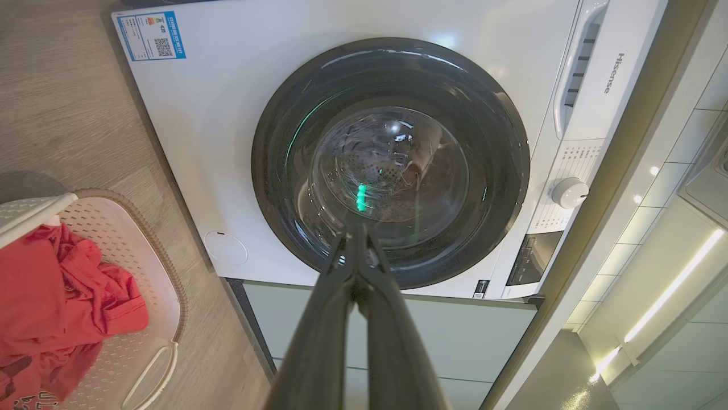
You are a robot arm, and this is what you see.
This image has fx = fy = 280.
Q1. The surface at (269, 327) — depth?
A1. 87.7 centimetres

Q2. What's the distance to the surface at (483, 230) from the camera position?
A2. 51.1 centimetres

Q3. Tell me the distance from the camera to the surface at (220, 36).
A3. 41.6 centimetres

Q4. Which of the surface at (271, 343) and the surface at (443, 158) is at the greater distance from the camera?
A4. The surface at (271, 343)

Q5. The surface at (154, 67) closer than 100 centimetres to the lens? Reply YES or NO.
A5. YES

